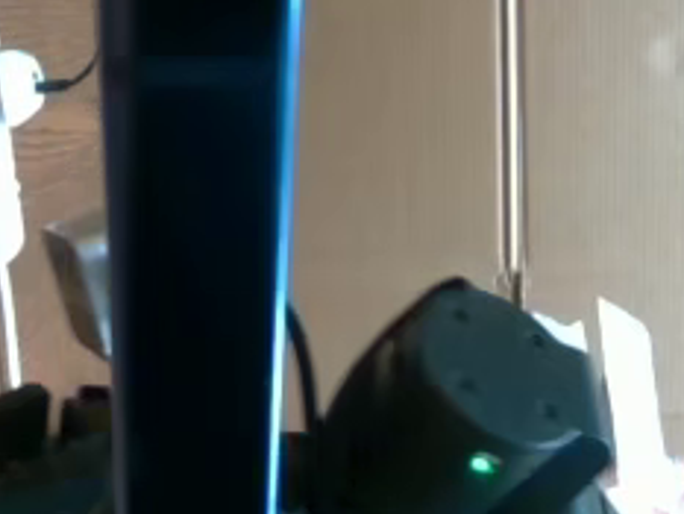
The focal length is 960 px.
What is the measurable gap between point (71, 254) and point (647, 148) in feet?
2.773

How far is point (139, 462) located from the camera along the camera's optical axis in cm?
5.7

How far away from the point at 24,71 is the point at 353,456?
1.425ft

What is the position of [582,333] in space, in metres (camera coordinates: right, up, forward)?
(0.255, -0.081, 1.084)

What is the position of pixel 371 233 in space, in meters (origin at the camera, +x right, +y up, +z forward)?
(0.028, 0.026, 1.053)

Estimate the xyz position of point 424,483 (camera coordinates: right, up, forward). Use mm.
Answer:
(23, -68, 297)

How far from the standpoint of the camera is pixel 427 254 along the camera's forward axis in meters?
1.059

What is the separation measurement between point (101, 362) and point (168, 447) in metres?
0.944

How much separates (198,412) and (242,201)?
0.014 metres

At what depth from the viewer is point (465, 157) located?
103.0 cm

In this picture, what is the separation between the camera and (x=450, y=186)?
103.8 cm

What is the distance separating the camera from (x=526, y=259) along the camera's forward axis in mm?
1061

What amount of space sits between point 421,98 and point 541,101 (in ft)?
0.400

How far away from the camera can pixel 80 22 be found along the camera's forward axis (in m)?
0.937

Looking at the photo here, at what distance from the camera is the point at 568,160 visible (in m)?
1.031

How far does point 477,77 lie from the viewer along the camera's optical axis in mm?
1008

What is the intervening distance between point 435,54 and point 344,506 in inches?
29.45

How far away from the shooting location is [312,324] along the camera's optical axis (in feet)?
3.555
